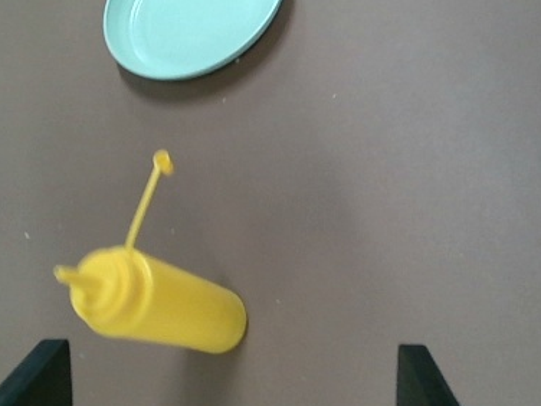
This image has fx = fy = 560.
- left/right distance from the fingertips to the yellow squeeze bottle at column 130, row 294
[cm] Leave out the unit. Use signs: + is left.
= 6.3
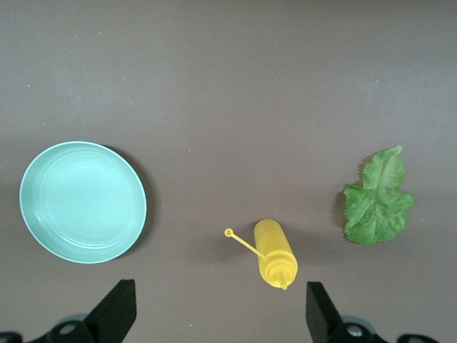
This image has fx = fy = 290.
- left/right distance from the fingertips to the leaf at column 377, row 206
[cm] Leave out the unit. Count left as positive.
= -23.4
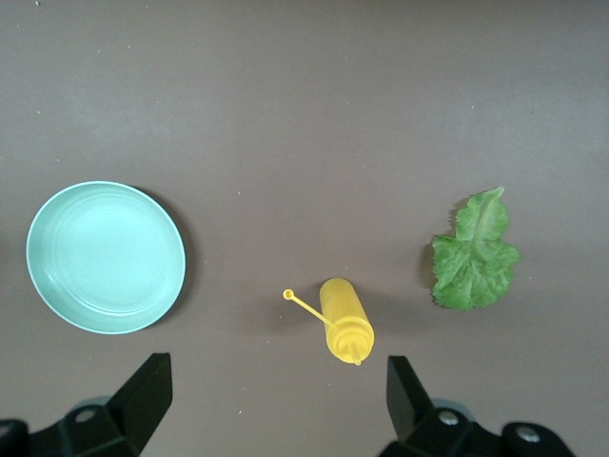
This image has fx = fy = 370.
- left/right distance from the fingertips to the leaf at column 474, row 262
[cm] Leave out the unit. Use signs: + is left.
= -23.4
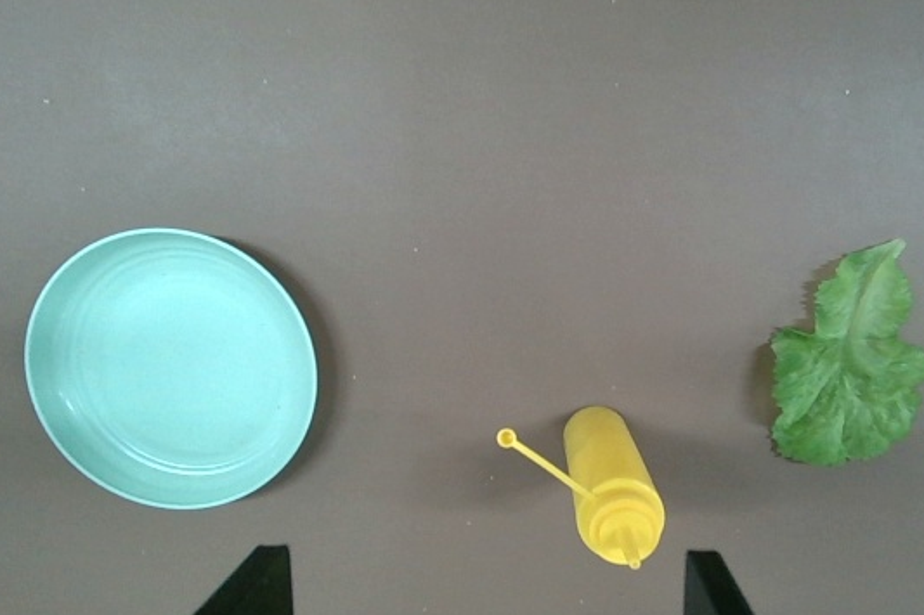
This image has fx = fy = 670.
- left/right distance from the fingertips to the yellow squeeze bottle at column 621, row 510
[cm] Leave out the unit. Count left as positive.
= -5.6
